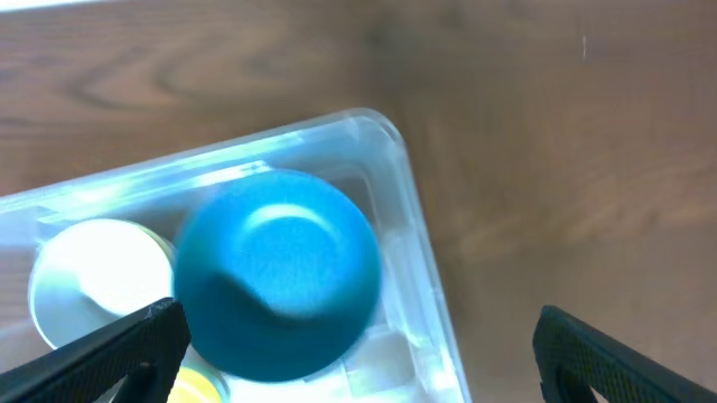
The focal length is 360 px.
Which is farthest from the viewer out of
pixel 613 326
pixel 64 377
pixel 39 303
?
pixel 613 326

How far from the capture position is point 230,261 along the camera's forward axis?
323 millimetres

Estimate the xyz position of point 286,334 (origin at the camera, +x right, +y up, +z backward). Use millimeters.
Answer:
(-61, -119, -320)

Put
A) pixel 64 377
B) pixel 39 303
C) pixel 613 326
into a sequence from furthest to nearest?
1. pixel 613 326
2. pixel 39 303
3. pixel 64 377

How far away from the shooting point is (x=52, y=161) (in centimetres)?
39.3

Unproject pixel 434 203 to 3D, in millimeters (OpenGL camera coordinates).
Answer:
(87, -3, -402)

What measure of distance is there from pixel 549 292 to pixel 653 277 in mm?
121

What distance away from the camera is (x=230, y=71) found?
41.1 centimetres

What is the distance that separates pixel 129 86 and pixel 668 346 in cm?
66.1

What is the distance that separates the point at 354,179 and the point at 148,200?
22.4 centimetres

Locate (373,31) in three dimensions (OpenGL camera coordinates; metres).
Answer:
(0.021, 0.196, -0.422)

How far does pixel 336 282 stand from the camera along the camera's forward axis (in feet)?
1.08

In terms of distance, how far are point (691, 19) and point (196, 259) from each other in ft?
2.01

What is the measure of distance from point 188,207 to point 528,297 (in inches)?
14.96

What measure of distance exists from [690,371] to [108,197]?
657 mm

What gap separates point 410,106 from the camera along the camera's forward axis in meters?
0.41

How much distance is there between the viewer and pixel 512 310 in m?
0.39

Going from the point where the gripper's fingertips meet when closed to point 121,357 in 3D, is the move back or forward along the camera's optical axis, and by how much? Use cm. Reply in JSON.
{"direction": "back", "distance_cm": 2.0}

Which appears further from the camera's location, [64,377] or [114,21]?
[114,21]

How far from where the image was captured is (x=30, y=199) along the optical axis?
0.39 meters

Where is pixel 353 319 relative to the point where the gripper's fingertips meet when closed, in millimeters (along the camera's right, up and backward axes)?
(-1, -67, -215)

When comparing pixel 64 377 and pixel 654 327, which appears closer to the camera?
pixel 64 377

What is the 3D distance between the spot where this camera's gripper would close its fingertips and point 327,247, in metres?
0.24

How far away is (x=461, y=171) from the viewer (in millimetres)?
406

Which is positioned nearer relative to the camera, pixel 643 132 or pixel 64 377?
pixel 64 377

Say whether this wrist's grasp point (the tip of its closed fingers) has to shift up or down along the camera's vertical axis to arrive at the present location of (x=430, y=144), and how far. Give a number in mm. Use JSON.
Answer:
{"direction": "up", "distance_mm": 97}

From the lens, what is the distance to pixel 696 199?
0.41 m
